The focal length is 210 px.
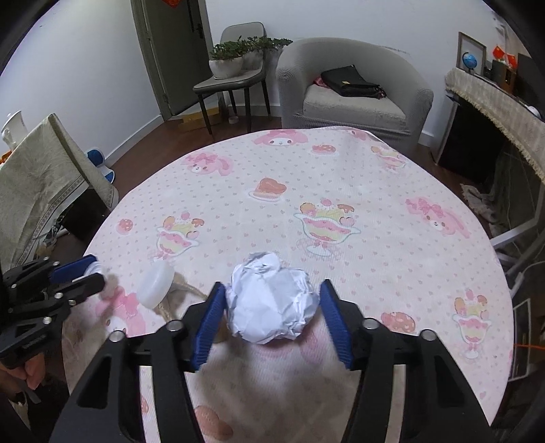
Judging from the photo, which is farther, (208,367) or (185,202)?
(185,202)

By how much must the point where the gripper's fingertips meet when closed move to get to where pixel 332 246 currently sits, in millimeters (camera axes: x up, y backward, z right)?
(23, -32, 47)

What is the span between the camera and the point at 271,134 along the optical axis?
27.3 cm

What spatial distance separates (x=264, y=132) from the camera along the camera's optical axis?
284mm

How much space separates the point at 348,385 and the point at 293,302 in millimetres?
69

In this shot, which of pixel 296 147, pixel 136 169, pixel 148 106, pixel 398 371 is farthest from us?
pixel 148 106

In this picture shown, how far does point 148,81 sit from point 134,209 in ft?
7.411

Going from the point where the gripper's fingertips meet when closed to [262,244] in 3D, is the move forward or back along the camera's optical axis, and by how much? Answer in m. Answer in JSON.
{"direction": "forward", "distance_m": 0.040}

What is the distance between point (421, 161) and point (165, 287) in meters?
1.494

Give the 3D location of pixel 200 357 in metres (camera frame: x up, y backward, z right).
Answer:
(-0.049, -0.067, -0.028)

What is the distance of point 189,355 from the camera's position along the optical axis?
0.063 metres

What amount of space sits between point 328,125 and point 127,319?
94.8 centimetres

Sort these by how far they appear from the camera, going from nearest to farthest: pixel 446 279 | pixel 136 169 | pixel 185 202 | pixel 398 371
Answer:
pixel 398 371
pixel 446 279
pixel 185 202
pixel 136 169

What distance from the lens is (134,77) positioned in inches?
50.88

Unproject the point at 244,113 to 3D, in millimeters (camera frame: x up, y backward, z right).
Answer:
(987, -1575, -238)

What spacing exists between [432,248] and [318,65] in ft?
4.202

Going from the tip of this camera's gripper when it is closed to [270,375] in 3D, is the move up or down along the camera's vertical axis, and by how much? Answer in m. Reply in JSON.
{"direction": "down", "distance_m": 0.055}

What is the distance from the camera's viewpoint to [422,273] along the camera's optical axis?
0.136m

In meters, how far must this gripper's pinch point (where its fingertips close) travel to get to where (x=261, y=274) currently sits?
0.020

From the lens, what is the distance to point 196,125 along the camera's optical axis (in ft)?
5.062

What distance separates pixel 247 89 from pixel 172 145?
79.5 cm

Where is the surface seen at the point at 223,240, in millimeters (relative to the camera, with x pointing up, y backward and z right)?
(-9, -175, -41)

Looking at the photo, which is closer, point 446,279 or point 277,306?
point 277,306

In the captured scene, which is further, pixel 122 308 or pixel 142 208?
pixel 142 208

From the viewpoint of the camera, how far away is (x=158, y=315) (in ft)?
0.450

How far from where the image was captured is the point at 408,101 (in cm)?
64.4

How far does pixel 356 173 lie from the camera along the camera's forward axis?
212 mm
